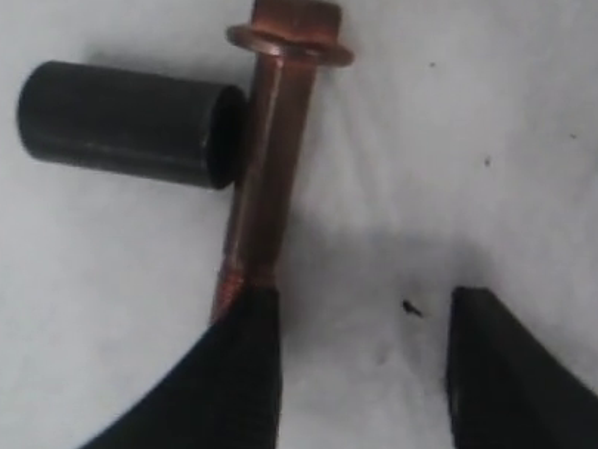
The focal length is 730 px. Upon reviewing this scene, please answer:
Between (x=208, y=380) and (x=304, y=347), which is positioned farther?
(x=304, y=347)

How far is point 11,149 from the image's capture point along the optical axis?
13.8cm

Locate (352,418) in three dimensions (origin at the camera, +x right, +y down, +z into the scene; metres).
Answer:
(0.009, 0.033, 0.131)

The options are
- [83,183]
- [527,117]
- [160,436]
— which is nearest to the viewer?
[160,436]

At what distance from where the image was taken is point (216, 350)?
0.318 ft

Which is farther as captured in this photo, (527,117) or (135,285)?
(135,285)

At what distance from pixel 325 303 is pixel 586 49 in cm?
6.0

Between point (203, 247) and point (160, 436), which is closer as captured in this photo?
point (160, 436)

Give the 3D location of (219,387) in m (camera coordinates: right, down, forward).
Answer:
(-0.009, 0.019, 0.088)

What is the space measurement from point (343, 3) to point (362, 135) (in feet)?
0.073

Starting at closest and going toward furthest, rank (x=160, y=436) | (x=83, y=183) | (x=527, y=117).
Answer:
(x=160, y=436) → (x=527, y=117) → (x=83, y=183)

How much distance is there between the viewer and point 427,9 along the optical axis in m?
0.114

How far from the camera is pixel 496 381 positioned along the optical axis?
89 millimetres

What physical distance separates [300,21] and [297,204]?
0.033m

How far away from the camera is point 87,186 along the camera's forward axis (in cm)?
13.6

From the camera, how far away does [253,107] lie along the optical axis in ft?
0.377

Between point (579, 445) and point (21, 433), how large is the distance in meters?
0.110

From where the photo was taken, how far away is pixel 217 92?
115mm

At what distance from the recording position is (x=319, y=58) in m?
0.109

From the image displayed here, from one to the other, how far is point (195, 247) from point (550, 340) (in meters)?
0.063

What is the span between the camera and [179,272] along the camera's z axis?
0.441 feet

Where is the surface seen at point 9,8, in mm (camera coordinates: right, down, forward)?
(-52, -39, 133)
